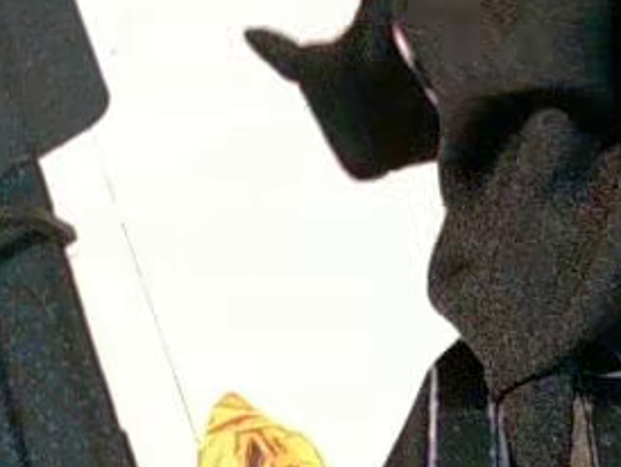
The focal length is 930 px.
Can you tell how much farther the camera is from the point at (248, 438) than from the point at (594, 193)? Use centimeters.
Answer:
96.4 cm
what is the distance from camera to the point at (162, 325) minus the distance to the point at (447, 386)
Use centimeters.
Answer:
109.0 cm
Based on this photo, what's the distance between the point at (248, 438) and the point at (162, 325)? Use centimeters.
Answer:
20.3 cm
Along the viewing direction, how far away is the point at (28, 384)? Use centimeters.
Answer:
122.8 cm
Using depth, how far is the point at (531, 62) from the point at (594, 193)? Use centimeters.
Answer:
1.6 cm
